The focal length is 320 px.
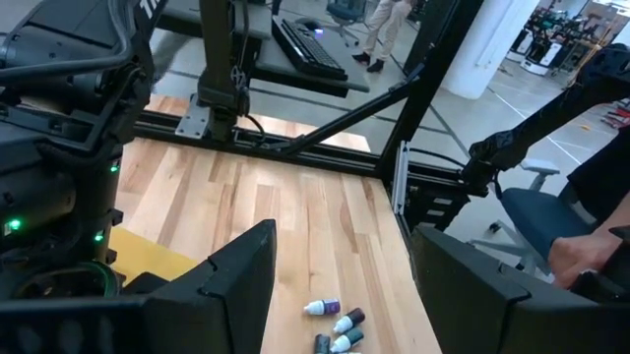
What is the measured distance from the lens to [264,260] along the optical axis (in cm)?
8.6

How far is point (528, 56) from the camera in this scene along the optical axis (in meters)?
5.31

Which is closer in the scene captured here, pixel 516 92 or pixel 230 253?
pixel 230 253

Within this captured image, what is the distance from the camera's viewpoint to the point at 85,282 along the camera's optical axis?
246 millimetres

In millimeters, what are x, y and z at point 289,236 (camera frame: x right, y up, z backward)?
(-45, -91, -518)

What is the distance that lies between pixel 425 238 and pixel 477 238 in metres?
2.17

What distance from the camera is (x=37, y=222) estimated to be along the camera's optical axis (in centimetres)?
17.9

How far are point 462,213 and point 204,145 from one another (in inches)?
78.02

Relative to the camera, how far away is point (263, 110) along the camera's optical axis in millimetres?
2604

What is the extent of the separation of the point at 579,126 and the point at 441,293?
19.367 ft

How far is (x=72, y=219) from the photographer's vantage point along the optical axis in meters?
0.22

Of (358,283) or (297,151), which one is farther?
(297,151)

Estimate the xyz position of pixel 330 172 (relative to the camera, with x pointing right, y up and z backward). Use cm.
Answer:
(2.7, 1.6, -68.8)

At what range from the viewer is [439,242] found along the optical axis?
0.09 meters

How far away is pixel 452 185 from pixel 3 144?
757 mm

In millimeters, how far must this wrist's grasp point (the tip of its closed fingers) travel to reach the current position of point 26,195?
177

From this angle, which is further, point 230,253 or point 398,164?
point 398,164

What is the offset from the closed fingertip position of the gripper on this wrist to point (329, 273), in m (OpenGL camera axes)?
(0.007, -0.123, -0.373)

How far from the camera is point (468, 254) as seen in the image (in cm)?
8.0

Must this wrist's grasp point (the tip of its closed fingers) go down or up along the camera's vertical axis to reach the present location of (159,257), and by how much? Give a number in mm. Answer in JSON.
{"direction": "down", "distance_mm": 71}

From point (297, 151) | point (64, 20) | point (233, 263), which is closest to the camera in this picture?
point (233, 263)

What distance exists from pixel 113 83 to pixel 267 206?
1.207 feet

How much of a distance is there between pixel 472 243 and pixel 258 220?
175.4cm

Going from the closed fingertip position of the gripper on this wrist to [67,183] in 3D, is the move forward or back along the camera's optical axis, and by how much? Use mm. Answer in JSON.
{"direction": "forward", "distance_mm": 89}

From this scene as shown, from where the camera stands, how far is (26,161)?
177 millimetres

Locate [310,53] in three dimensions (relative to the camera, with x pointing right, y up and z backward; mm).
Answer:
(-22, 383, -964)

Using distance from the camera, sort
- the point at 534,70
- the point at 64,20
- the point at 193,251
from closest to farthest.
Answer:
1. the point at 64,20
2. the point at 193,251
3. the point at 534,70
